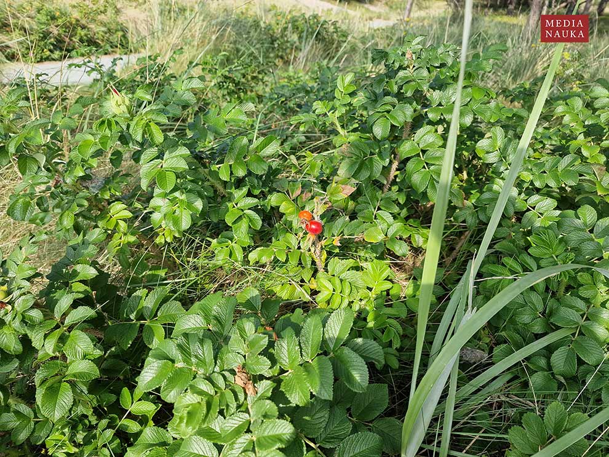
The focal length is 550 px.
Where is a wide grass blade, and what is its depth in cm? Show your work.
Location: (512, 360)
Endpoints: (456, 395), (574, 328)
Size in pixels = sqrt((574 - 456)^2 + (395 - 328)^2) = 136 px
Real size: about 17.0 cm
Depth = focal length * real size / size in pixels = 550 * 17.0 / 136 = 68.8 cm
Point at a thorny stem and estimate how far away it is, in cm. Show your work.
Location: (396, 160)
Endpoints: (384, 193), (409, 121)
Size in pixels = sqrt((409 - 384)^2 + (193 - 121)^2) = 76 px
Real size: about 13.2 cm
Depth = focal length * real size / size in pixels = 550 * 13.2 / 76 = 95.5 cm
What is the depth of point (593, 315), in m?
0.719
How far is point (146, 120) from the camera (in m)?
0.771
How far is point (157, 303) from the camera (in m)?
0.706
